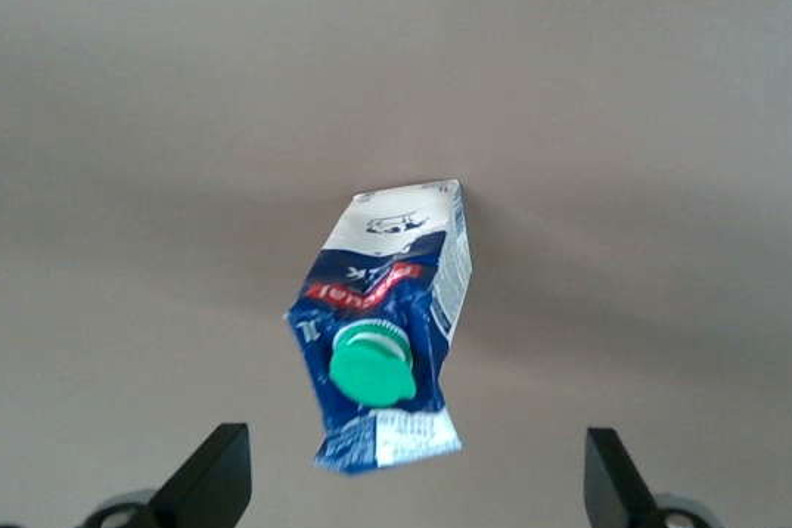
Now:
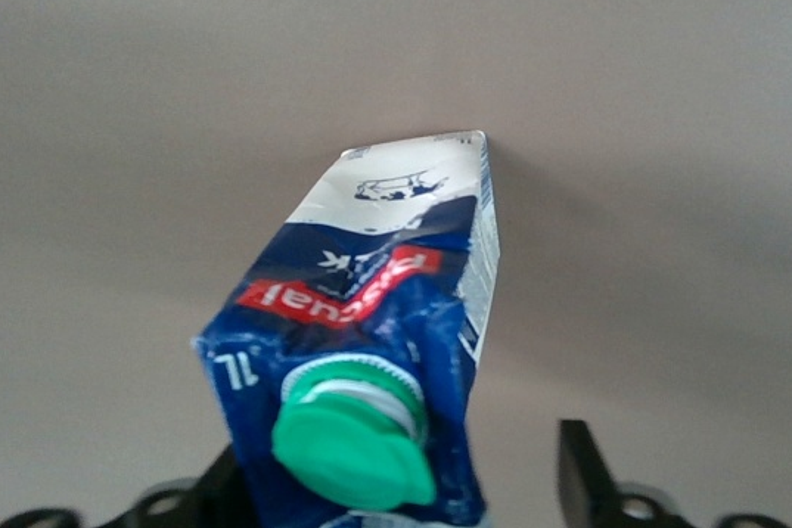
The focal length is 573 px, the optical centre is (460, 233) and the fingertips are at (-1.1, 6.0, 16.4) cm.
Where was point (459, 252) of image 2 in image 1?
[432, 266]
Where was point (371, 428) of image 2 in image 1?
[382, 356]
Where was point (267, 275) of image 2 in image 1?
[318, 280]
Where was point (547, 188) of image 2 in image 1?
[507, 221]
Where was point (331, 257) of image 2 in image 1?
[353, 270]
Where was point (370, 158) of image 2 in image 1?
[375, 202]
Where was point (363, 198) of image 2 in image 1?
[372, 231]
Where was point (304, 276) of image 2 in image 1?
[339, 282]
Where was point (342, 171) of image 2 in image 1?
[356, 212]
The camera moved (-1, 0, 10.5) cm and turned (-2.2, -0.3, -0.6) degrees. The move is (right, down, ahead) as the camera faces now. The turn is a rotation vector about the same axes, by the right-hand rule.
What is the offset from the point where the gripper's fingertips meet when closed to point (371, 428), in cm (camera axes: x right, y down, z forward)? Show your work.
Same point in image 1: (382, 356)
Lens distortion: small
With the camera's turn undone = (382, 356) rotated by (2.2, 0.3, 0.6) degrees = (384, 332)
Disparity in y = 332 - 428 = -96 px
Pixels from centre = 332 - 233 = 99 px
Depth = (focal length · move down - pixels from centre · move ahead) / disparity = (573 · 0 - 99 · 10.5) / (-96) = (0 - 1039.5) / (-96) = -1039.5 / (-96) = 10.8 cm
Right of the camera = (x - centre x) · depth / focal length = (371 - 460) · 10.8 / 573 = -1.7 cm
Down from the camera = (y - centre y) · depth / focal length = (428 - 233) · 10.8 / 573 = 3.7 cm
Offset = (right, down, depth) - fingertips = (-1.7, 3.7, 10.8) - (-1.1, 6.0, 16.4) = (-0.6, -2.3, -5.6) cm
If I closed now, would that point be between the fingertips? no
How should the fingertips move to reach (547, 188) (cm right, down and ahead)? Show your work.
Same point in image 1: (507, 221)
Lens distortion: small
With the camera's turn undone = (507, 221) rotated by (2.2, 0.3, 0.6) degrees = (510, 199)
Disparity in x = 510 - 547 = -37 px
Pixels from centre = 510 - 460 = 50 px
Depth = (focal length · move right - pixels from centre · move ahead) / disparity = (573 · (-1) - 50 · 10.5) / (-37) = (-573 - 525) / (-37) = -1098 / (-37) = 29.7 cm
Right of the camera = (x - centre x) · depth / focal length = (547 - 460) · 29.7 / 573 = 4.5 cm
Down from the camera = (y - centre y) · depth / focal length = (188 - 233) · 29.7 / 573 = -2.3 cm
Offset = (right, down, depth) - fingertips = (4.5, -2.3, 29.7) - (-1.1, 6.0, 16.4) = (5.6, -8.3, 13.3) cm
If I closed now, would that point be between the fingertips? no
